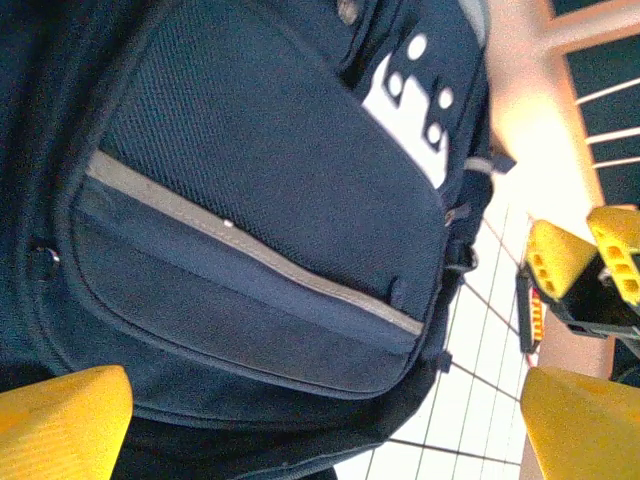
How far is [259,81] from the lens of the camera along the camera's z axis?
188 millimetres

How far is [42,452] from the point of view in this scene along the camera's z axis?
0.217 ft

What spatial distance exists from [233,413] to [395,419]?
4.60 inches

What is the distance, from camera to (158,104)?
160mm

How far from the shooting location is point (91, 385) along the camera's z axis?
0.260 ft

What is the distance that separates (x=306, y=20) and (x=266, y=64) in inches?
1.84

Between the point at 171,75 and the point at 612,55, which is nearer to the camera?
the point at 171,75

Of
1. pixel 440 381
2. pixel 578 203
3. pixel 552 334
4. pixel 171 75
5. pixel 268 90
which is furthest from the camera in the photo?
pixel 552 334

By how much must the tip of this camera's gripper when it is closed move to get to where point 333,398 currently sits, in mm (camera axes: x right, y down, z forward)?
(8, 62, 150)

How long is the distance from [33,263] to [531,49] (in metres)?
0.46

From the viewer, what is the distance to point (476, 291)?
52.9 cm

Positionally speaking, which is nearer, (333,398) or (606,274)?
(333,398)

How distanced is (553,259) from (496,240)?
26.8cm

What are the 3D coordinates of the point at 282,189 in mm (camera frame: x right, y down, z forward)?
(-18, -27, 201)

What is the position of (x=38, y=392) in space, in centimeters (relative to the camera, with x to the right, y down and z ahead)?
(-5.4, 2.9, 7.6)

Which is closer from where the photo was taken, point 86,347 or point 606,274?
point 86,347

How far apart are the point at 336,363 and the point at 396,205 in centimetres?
11.1

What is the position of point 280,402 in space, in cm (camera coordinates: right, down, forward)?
(-2.1, 8.7, 21.5)

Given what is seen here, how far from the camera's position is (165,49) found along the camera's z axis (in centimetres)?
16.0

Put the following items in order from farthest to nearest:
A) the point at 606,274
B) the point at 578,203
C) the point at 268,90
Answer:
the point at 578,203 > the point at 606,274 > the point at 268,90

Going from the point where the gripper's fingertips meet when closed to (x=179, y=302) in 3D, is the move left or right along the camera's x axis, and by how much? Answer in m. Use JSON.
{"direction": "left", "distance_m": 0.059}

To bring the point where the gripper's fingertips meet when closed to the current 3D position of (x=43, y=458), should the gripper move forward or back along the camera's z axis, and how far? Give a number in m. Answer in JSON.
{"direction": "back", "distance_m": 0.028}

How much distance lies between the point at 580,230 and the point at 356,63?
2.001 ft

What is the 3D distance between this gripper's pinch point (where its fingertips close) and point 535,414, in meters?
0.05

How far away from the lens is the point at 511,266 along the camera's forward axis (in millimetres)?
634

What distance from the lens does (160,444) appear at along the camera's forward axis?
0.17 meters

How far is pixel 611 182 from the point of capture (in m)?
0.54
